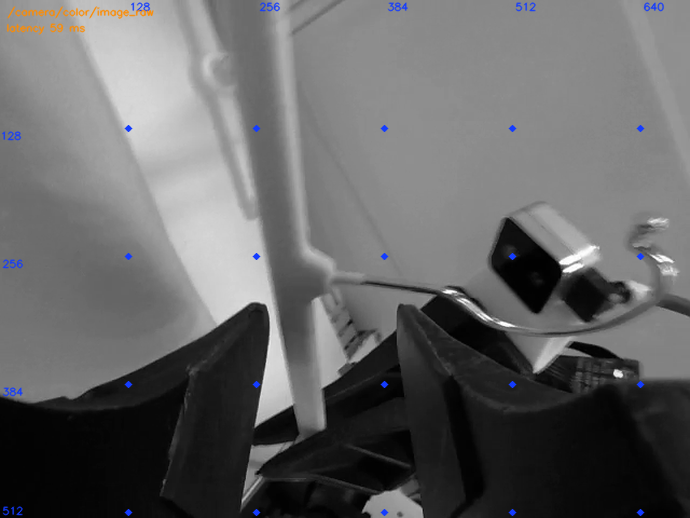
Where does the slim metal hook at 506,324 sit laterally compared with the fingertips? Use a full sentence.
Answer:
Relative to the jaws, the side-to-side position of the slim metal hook at 506,324 is 87 mm to the right.
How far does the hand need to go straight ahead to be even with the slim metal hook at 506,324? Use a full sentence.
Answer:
Depth-wise, along the approach, the slim metal hook at 506,324 lies in front of the fingers by 29 mm.
